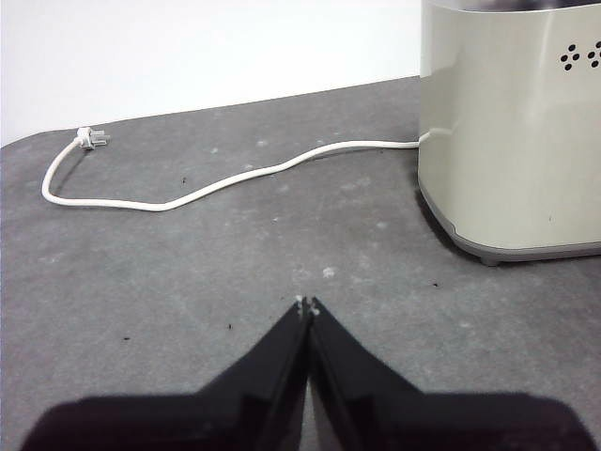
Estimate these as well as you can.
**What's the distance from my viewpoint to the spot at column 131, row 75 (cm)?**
Approximately 71.5 cm.

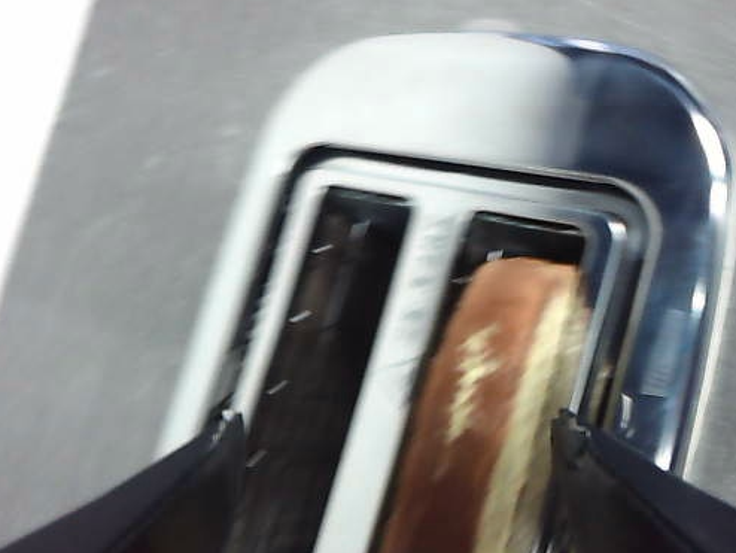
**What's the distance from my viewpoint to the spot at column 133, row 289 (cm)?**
Approximately 51.1 cm.

